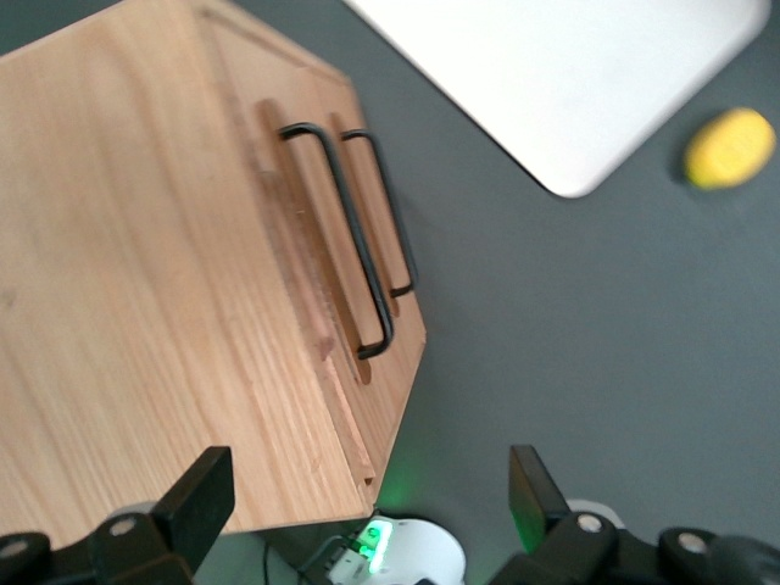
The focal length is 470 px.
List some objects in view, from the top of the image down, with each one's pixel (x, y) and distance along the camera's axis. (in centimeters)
- white rectangular board: [569, 89]; 51.8 cm
- wooden cabinet: [200, 249]; 28.3 cm

